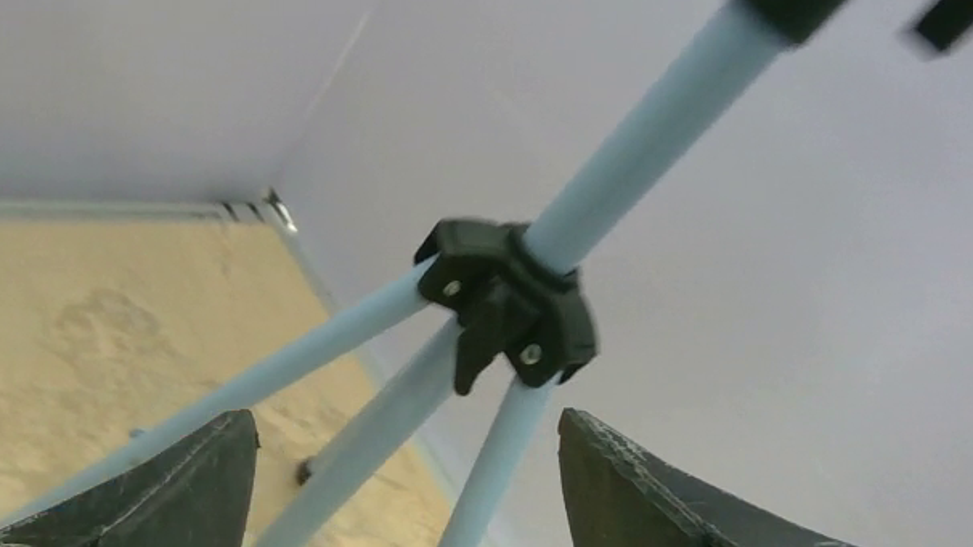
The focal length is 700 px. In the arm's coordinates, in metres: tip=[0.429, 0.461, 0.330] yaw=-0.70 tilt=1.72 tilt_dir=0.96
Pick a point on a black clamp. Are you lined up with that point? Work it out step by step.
Black clamp: pixel (519, 303)
Going straight down, the gripper lands: below the picture
Error right in the picture ≈ 0.031 m
Error up in the picture ≈ 0.066 m
Picture right, in the arm's axes = (cos(yaw), sin(yaw)) = (cos(-0.70), sin(-0.70)) = (0.765, -0.644)
Picture up, in the arm's axes = (-sin(yaw), cos(yaw)) = (0.644, 0.765)
Move = error right × picture right + error up × picture up = 0.031 × (0.765, -0.644) + 0.066 × (0.644, 0.765) = (0.066, 0.031) m
Goal = tip + move = (0.429, 0.461) + (0.066, 0.031) = (0.495, 0.492) m
Length of the move = √(0.066² + 0.031²) = 0.073 m
Lined up (within 0.02 m)? 0.073 ≥ 0.02, so no
